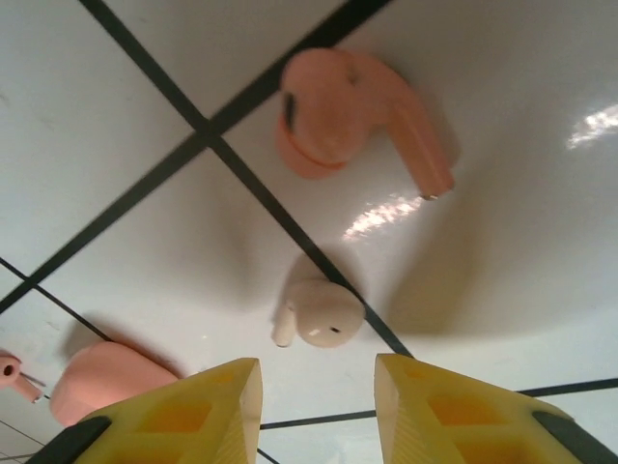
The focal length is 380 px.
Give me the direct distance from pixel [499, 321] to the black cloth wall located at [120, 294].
Not visible.

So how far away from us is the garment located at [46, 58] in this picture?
Not in the image.

